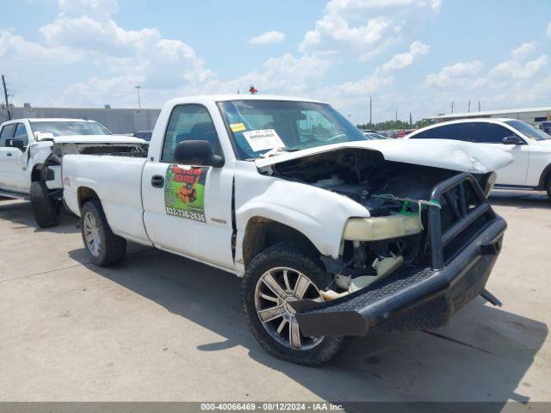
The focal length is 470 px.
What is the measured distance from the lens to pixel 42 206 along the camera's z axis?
8195 mm

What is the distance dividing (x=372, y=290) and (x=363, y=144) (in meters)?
0.95

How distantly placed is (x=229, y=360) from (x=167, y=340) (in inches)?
25.2

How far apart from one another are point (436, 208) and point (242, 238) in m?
1.50

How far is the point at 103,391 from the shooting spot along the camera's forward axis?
309cm

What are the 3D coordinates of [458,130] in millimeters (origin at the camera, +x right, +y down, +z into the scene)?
(3859, -1607, 9883)

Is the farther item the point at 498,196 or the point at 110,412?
the point at 498,196

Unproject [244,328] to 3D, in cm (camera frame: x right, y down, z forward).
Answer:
(-26, 103, 397)

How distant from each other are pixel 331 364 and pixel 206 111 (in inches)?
93.1

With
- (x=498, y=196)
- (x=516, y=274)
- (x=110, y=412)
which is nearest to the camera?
(x=110, y=412)

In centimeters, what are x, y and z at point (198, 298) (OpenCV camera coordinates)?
(-77, 93, 469)

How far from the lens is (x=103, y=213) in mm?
5555

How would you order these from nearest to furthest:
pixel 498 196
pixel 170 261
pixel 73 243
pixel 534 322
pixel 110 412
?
pixel 110 412
pixel 534 322
pixel 170 261
pixel 73 243
pixel 498 196

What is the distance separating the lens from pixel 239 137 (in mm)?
3914

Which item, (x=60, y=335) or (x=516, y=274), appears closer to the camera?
(x=60, y=335)

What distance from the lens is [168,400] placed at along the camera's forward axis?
2.96 meters

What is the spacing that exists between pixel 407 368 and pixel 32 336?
3035 mm

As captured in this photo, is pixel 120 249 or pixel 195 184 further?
pixel 120 249

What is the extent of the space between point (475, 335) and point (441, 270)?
1351 mm

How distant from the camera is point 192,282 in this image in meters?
5.20

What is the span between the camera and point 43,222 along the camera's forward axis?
27.5ft

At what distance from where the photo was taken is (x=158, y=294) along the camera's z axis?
15.9 feet

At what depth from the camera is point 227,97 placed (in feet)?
14.0
